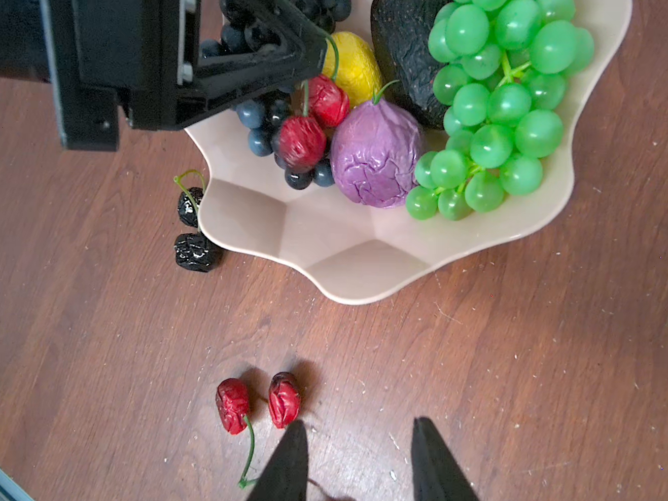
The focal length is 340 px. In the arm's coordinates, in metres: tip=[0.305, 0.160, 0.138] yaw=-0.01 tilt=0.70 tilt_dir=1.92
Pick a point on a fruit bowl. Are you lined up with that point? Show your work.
Fruit bowl: at (360, 249)
Spot straight below the gripper: (414, 364)
Offset right in the image ≈ -0.026 m
Offset up in the image ≈ 0.066 m
Image right, in the arm's axes = (cos(yaw), sin(yaw)) = (cos(-0.01), sin(-0.01)) = (1.000, -0.010)
Image up, in the arm's axes = (-sin(yaw), cos(yaw)) = (0.010, 1.000)
Move = offset right * image right + offset up * image up = -0.026 * (1.000, -0.010) + 0.066 * (0.010, 1.000) = (-0.025, 0.066) m
Goal = tip + move = (0.305, 0.160) + (-0.025, 0.066) = (0.280, 0.226) m
Distance to move = sqrt((-0.025)^2 + 0.066^2) = 0.071 m
Lined up (within 0.02 m)? 0.071 >= 0.02, so no
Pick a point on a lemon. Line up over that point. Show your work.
Lemon: at (357, 78)
Spot straight below the gripper: (414, 364)
Offset right in the image ≈ -0.025 m
Offset up in the image ≈ 0.163 m
Image right, in the arm's axes = (cos(yaw), sin(yaw)) = (cos(-0.01), sin(-0.01)) = (1.000, -0.010)
Image up, in the arm's axes = (-sin(yaw), cos(yaw)) = (0.010, 1.000)
Move = offset right * image right + offset up * image up = -0.025 * (1.000, -0.010) + 0.163 * (0.010, 1.000) = (-0.023, 0.163) m
Goal = tip + move = (0.305, 0.160) + (-0.023, 0.163) = (0.282, 0.323) m
Distance to move = sqrt((-0.023)^2 + 0.163^2) = 0.165 m
Lined up already (within 0.02 m)? 0.165 >= 0.02, so no
